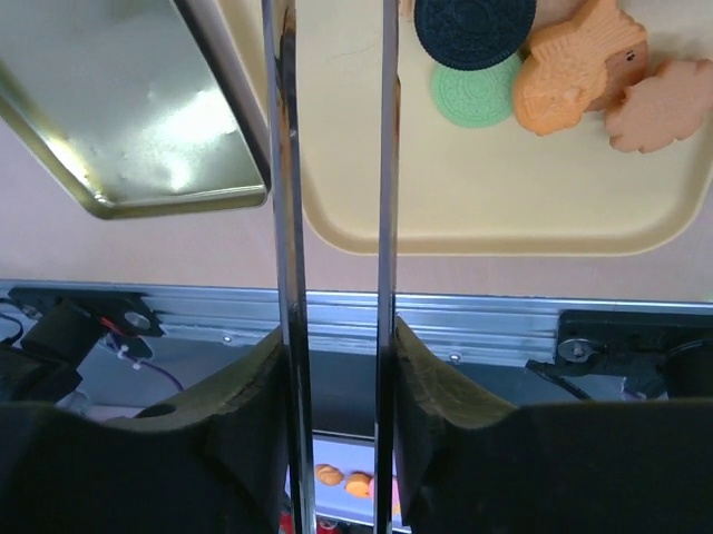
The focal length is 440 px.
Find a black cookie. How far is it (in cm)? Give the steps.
Pixel: (466, 33)
Opposite edges: (418, 35), (527, 35)
Apparent size = 527 − 418 = 109 px
True size ≈ 4.3 cm
Depth = focal length × true size ÷ apparent size = 440 × 4.3 ÷ 109 = 17.4 cm
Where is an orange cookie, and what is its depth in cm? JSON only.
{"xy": [664, 108], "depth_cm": 18.5}
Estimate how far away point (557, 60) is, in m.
0.172
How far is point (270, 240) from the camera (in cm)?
34.2
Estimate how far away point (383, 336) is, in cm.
11.0
